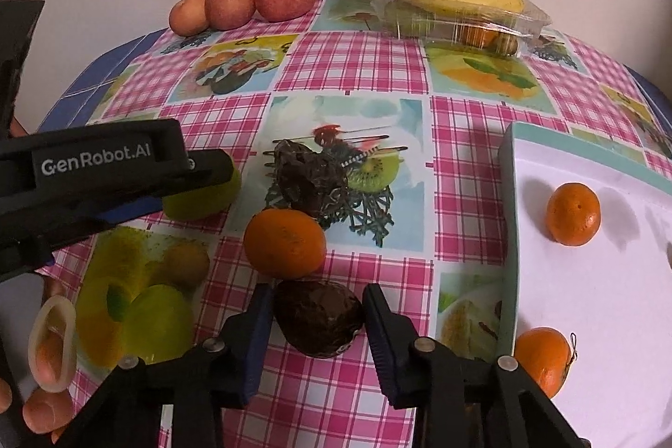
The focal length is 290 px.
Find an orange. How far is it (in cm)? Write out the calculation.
Position in the image: (283, 241)
Edges: (243, 242), (325, 245)
Span in the image = sqrt((325 - 243)^2 + (245 - 242)^2) = 82 px
Physical span: about 3.7 cm
Depth = focal length * physical span / span in the image = 290 * 3.7 / 82 = 13.1 cm
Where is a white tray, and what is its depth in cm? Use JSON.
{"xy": [545, 292], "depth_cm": 11.2}
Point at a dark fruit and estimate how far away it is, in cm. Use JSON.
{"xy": [320, 317], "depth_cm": 10.5}
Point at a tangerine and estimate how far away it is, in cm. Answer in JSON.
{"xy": [543, 351], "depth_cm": 7.7}
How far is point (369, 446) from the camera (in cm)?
10.0
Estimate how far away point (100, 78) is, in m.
0.363
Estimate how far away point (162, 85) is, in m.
0.265
